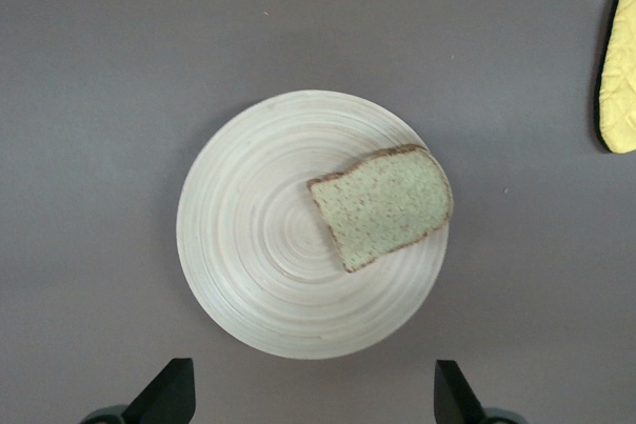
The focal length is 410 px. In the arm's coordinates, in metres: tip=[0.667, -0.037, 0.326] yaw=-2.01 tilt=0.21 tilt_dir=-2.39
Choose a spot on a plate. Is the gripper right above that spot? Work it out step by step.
Plate: pixel (258, 254)
Going straight down, the gripper lands at: (278, 240)
Gap right in the image ~ -0.024 m
Gap up in the image ~ -0.014 m
Image right, in the arm's axes = (cos(yaw), sin(yaw)) = (cos(-2.01), sin(-2.01)) = (-0.425, -0.905)
Image up, in the arm's axes = (-sin(yaw), cos(yaw)) = (0.905, -0.425)
Move = gap right * image right + gap up * image up = -0.024 * (-0.425, -0.905) + (-0.014) * (0.905, -0.425) = (-0.002, 0.028) m
Goal = tip + move = (0.667, -0.037) + (-0.002, 0.028) = (0.665, -0.009) m
Distance to move = sqrt((-0.002)**2 + 0.028**2) = 0.028 m
Lined up (within 0.02 m)? 0.028 >= 0.02, so no
